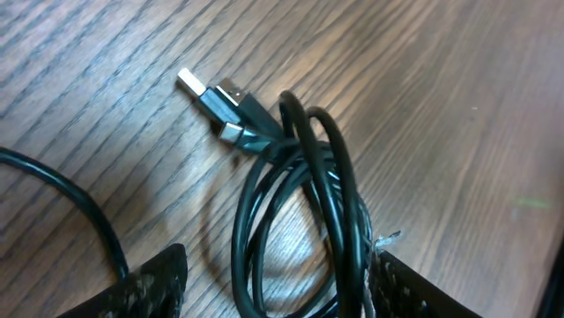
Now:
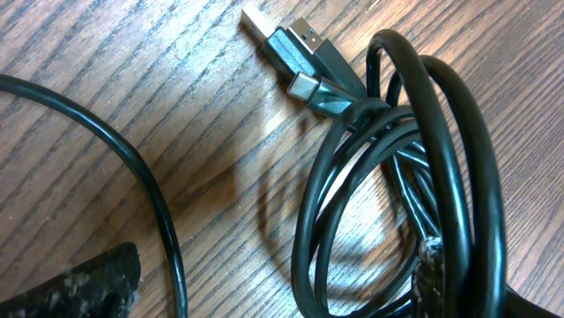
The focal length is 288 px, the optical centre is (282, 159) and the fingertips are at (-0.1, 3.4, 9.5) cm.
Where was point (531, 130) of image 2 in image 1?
[414, 152]
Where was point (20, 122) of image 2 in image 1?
out of view
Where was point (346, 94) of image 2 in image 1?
[266, 135]
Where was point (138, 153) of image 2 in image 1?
[89, 196]
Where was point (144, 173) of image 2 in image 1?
[94, 214]
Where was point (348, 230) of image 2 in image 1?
[282, 247]
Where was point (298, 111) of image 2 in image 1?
[229, 151]
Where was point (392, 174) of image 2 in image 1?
[312, 196]
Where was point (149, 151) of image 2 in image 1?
[98, 194]
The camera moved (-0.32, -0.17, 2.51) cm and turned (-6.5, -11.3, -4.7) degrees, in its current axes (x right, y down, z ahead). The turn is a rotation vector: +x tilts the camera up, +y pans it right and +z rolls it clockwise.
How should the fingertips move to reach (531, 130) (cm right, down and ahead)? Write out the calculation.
In image 1: (414, 152)
Lens distortion: small, but the point shifts too little to triangulate reliably
Depth ~ 15.7 cm
Right of the camera ~ 13.8 cm
Down from the camera ~ -1.6 cm
From the fingertips = (right, down, depth) - fingertips = (13.8, -1.6, 15.7) - (-0.1, 3.4, 9.5) = (13.9, -5.0, 6.2) cm
Would closing now pinch that exact spot? no
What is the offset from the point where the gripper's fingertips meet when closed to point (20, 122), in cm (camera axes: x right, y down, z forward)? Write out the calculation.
In image 1: out of view, so can't triangulate
Depth ~ 9.1 cm
Right of the camera ~ -8.4 cm
Down from the camera ~ -1.2 cm
From the fingertips = (right, down, depth) - fingertips = (-8.4, -1.2, 9.1) - (-0.1, 3.4, 9.5) = (-8.3, -4.6, -0.4) cm
Would closing now pinch that exact spot? no
